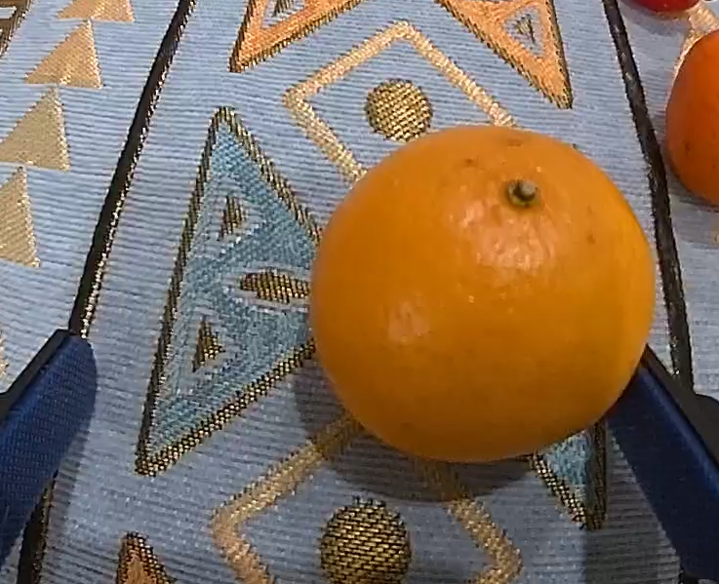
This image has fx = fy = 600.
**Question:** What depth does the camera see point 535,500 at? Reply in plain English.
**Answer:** The distance between the camera and point 535,500 comes out to 10.9 centimeters.

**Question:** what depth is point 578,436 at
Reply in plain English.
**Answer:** Point 578,436 lies at roughly 11.4 centimeters from the camera.

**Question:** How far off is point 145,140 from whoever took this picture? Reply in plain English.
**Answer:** From the look of it, point 145,140 is 14.0 centimeters from the camera.

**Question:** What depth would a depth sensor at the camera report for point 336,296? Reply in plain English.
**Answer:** The distance between the camera and point 336,296 comes out to 8.5 centimeters.

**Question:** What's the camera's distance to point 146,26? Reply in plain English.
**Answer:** From where the picture was taken, point 146,26 is about 15.5 centimeters away.

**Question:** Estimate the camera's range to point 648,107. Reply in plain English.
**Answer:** From the look of it, point 648,107 is 14.5 centimeters from the camera.

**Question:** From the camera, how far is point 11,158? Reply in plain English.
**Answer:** The image puts point 11,158 at a depth of 13.7 centimeters.

